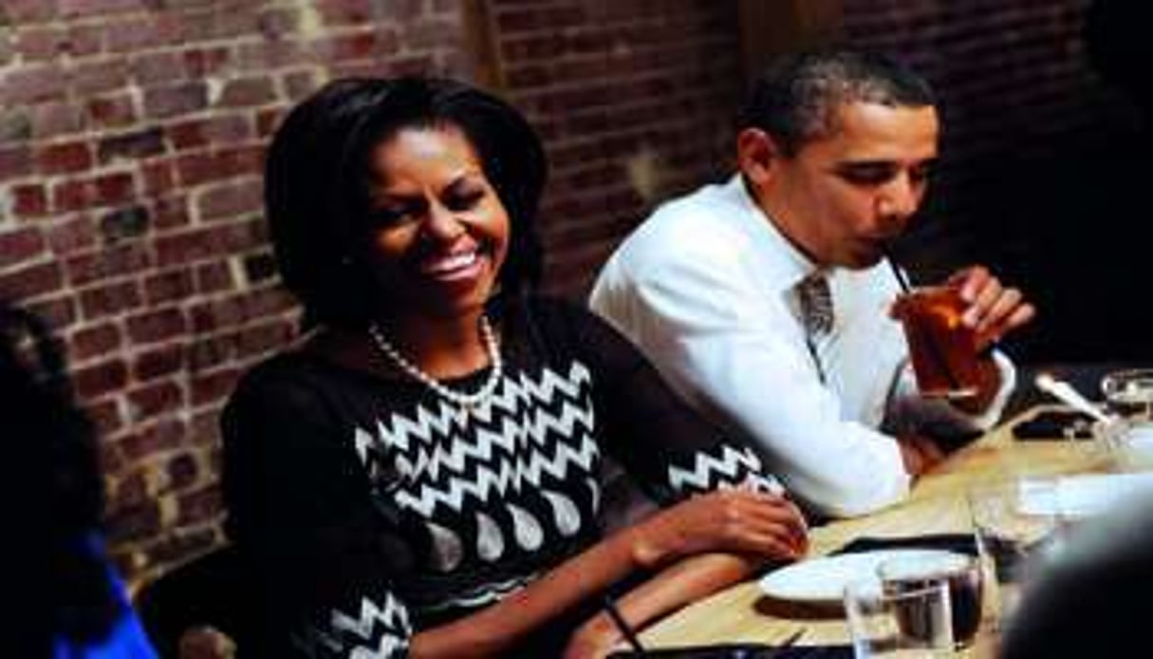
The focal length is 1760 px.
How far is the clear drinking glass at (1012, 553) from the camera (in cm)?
182.0
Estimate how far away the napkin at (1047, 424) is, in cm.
265.0
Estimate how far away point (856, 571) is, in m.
1.952
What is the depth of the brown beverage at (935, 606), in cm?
165.4
